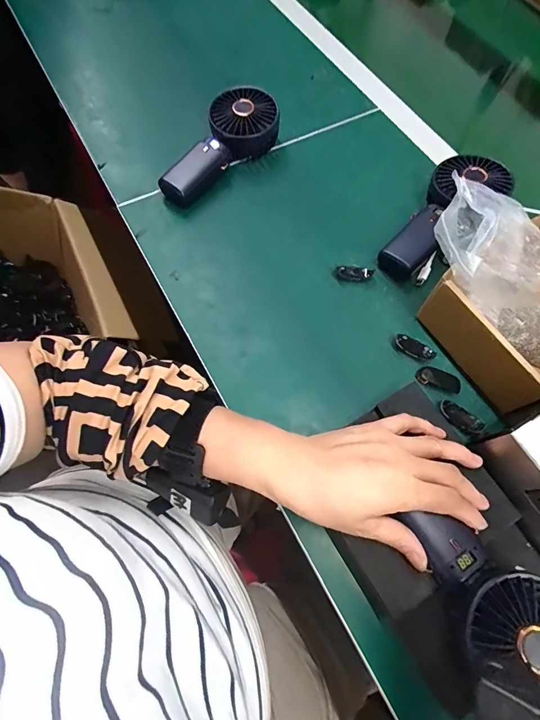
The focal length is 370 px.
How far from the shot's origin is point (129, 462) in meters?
0.282

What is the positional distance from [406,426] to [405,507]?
0.068m

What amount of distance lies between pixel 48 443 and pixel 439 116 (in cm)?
139.6

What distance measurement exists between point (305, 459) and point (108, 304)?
4.099 ft

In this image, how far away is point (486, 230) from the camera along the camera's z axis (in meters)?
0.316

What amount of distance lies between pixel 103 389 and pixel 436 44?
3.926ft

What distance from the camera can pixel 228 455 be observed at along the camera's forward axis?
270mm

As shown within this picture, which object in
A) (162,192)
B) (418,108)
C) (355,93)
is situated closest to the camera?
(162,192)

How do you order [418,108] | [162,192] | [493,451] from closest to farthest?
[493,451] < [162,192] < [418,108]

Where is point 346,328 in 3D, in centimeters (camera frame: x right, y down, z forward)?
(8.3, -3.4, 39.7)

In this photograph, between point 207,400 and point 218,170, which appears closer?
point 207,400

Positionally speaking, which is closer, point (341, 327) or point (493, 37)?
point (341, 327)

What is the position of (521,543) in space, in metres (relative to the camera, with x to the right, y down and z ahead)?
(0.209, 0.152, 0.304)

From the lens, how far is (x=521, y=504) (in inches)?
12.16

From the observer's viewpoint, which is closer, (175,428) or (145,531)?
(175,428)

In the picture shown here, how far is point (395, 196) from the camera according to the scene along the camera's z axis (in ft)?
1.521

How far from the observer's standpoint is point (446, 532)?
0.273 m

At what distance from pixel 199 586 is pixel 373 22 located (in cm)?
122.7

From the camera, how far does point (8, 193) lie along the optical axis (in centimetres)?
84.3

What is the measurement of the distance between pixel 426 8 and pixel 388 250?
84.6 cm

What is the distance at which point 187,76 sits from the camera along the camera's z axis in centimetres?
84.3

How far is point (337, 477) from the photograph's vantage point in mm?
257

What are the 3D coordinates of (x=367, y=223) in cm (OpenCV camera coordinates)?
(12.0, -16.8, 45.0)
